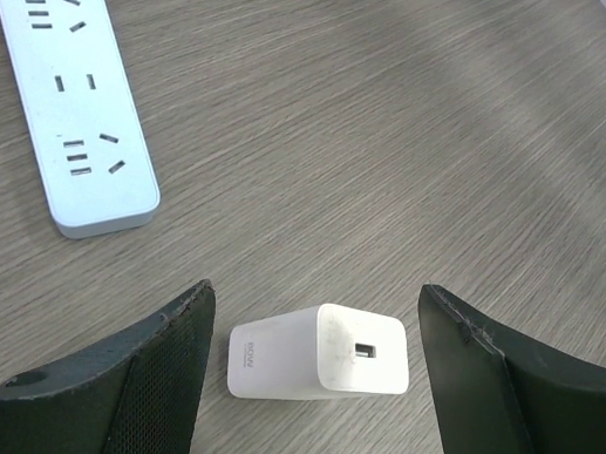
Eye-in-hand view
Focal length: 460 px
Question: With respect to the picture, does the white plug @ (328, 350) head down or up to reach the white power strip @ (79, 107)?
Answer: up

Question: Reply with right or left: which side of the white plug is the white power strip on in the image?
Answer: left

